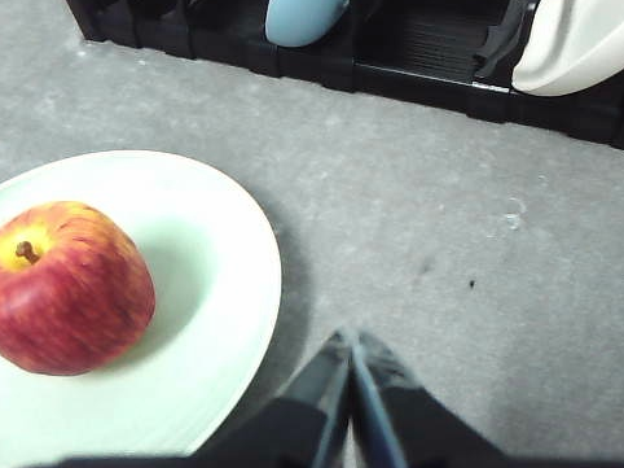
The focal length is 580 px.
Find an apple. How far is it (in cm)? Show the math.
Position in the image: (55, 288)
Edge pixels: (6, 222), (110, 361)
Size in pixels = sqrt((110 - 6)**2 + (361 - 222)**2) = 174 px
True size ~ 7.4 cm
Distance from the camera = focal length * true size / size in pixels = 580 * 7.4 / 174 = 24.7 cm
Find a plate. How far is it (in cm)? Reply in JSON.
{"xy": [206, 311], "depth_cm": 28.9}
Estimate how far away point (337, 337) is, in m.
0.126
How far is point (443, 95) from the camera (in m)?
0.360
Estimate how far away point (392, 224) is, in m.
0.316
